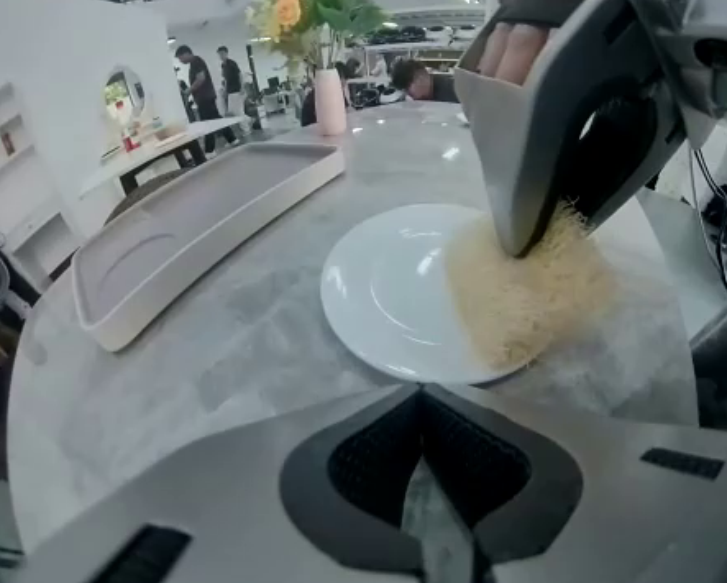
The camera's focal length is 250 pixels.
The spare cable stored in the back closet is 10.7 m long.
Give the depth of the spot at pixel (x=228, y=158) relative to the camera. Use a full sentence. The depth of the spot at pixel (x=228, y=158) is 36.9 cm.
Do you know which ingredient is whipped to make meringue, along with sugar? Egg whites
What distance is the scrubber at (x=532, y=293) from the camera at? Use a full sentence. The range from the camera to the scrubber at (x=532, y=293) is 10.6 cm.
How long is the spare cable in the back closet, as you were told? 10.7 m
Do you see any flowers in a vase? Yes, there are.
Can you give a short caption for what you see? Gripper holding a tan fibrous pad over a plate
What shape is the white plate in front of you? Round
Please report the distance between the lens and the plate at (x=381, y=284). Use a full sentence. The range from the camera to the plate at (x=381, y=284) is 16.0 cm.
